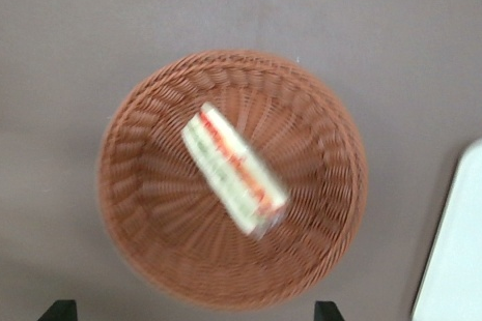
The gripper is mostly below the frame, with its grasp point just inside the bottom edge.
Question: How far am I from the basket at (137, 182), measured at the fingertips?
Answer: 33.2 cm.

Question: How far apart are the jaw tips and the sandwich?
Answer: 23.3 cm.

